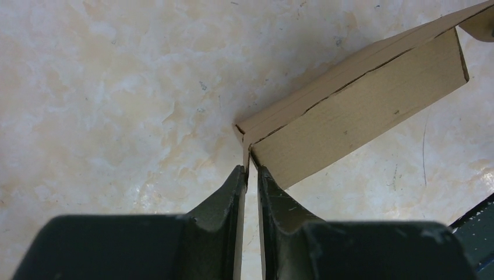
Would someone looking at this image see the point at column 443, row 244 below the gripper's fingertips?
Yes.
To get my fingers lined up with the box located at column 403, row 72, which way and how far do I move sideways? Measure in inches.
Right 4.4in.
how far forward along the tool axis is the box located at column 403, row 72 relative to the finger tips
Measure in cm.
About 7.5cm.
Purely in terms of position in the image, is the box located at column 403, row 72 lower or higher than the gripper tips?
Higher.
